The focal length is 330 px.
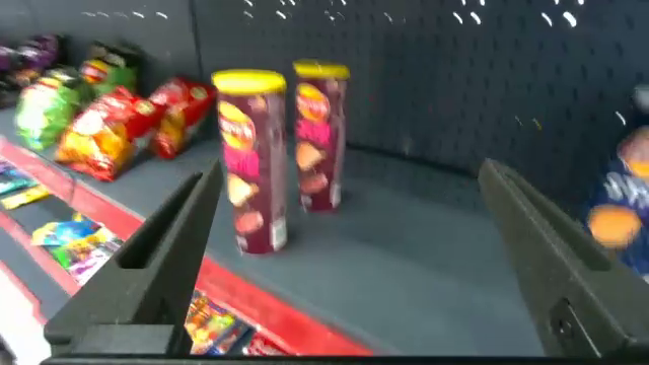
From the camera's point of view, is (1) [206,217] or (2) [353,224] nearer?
(1) [206,217]

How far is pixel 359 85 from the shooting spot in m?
0.547

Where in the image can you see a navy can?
[624,207]

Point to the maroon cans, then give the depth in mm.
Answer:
(248,161), 341 mm

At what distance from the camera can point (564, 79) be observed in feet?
1.322

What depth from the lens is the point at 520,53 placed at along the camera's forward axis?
1.361 feet

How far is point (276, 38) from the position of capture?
0.595m

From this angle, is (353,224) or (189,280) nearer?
(189,280)

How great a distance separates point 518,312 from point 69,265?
1113 mm

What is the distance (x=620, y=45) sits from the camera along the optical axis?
0.366 meters

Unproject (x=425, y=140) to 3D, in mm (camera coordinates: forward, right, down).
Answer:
(525, 161, -68)

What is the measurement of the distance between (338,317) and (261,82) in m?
0.242

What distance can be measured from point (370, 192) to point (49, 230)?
3.576 feet

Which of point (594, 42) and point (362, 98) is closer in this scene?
point (594, 42)

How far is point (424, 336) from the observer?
1.049ft

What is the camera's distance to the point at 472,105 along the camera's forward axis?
46.9cm

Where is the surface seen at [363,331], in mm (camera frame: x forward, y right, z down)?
(322, 39, 144)

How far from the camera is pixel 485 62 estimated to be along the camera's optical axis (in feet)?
1.441

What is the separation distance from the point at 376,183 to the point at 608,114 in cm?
31.9
